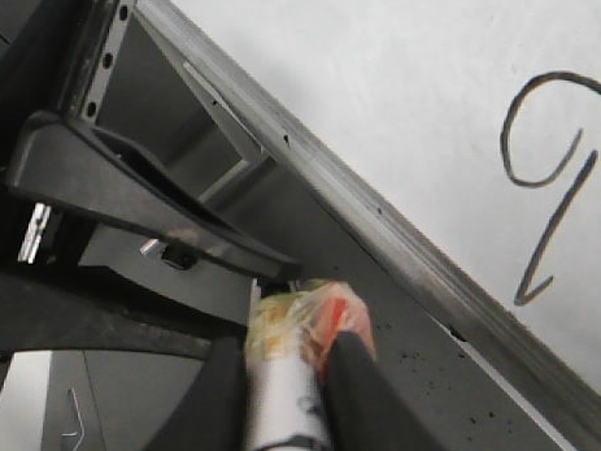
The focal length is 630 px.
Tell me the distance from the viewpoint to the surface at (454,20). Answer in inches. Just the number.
9
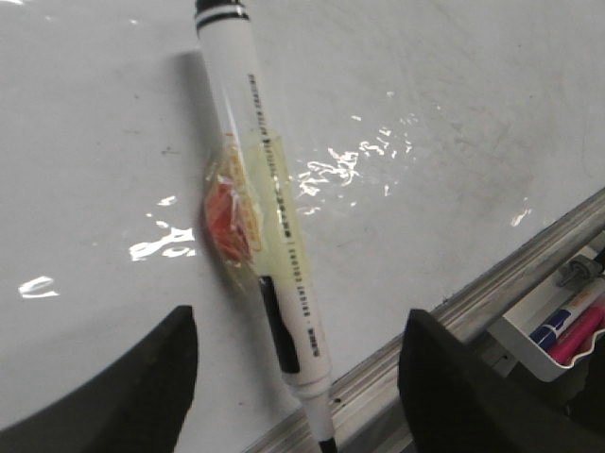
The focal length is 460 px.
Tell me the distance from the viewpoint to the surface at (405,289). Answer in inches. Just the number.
8
